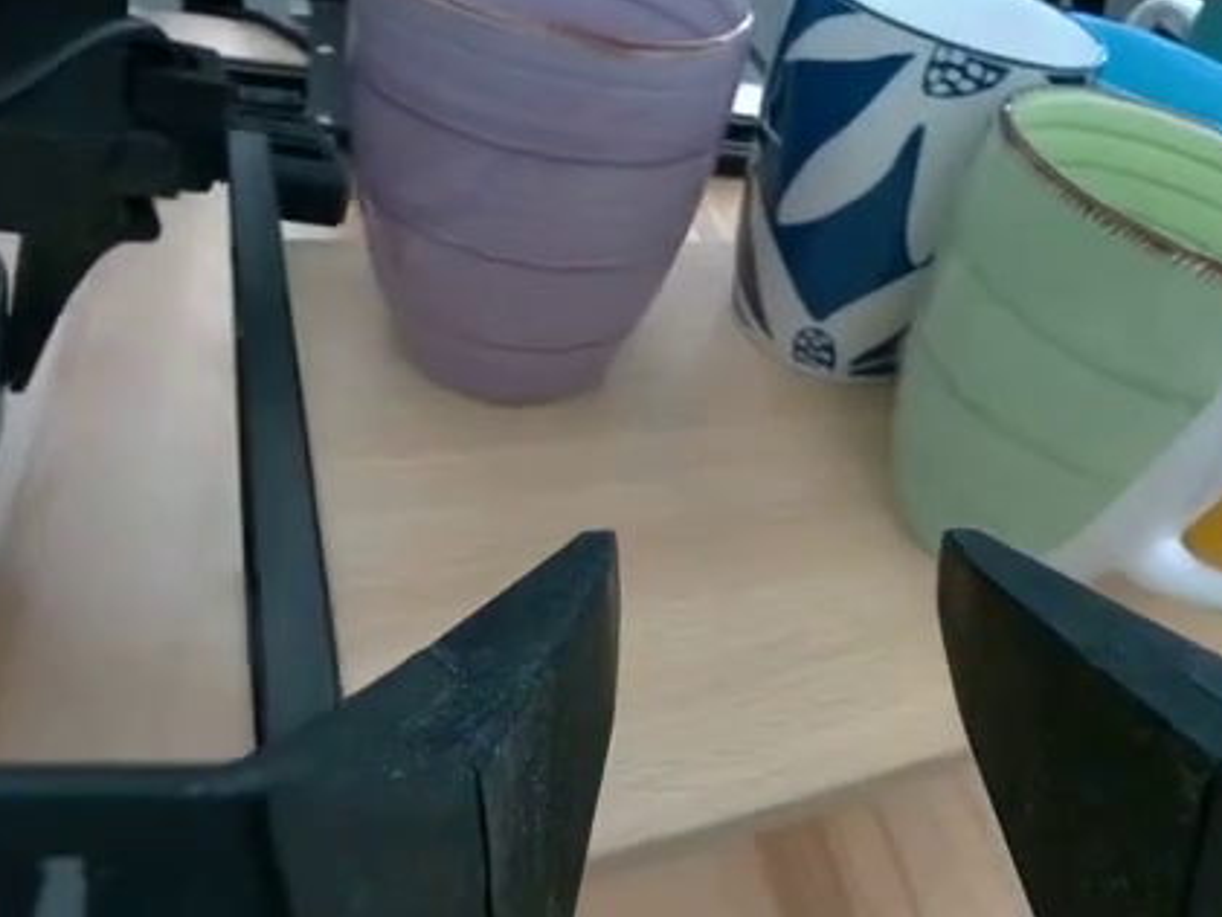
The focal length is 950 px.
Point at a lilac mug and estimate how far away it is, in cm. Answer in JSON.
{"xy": [544, 33], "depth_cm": 19.5}
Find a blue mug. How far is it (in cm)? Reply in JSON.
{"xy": [1156, 73], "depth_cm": 32.6}
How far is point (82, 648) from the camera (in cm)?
32.4
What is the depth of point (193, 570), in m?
0.358
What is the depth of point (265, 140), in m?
0.266
